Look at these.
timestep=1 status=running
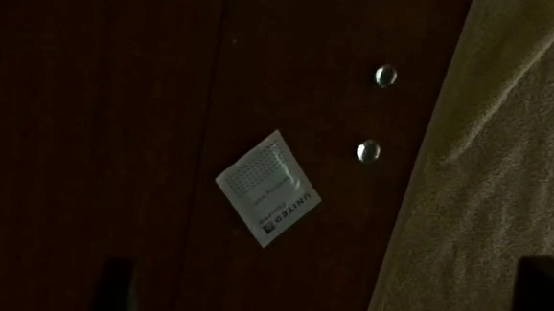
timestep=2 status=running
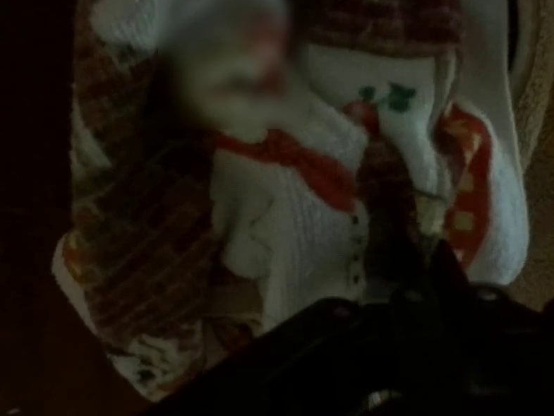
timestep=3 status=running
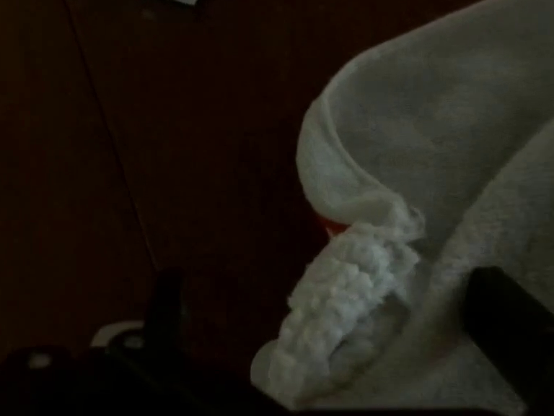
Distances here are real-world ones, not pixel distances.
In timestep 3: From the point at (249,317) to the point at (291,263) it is 31 mm.
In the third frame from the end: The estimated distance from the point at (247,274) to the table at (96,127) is 184 mm.
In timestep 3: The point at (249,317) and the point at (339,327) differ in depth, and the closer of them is the point at (339,327).
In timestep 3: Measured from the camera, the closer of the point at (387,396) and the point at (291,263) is the point at (387,396).
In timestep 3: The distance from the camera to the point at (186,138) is 244 mm.
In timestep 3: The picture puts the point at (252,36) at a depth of 233 mm.
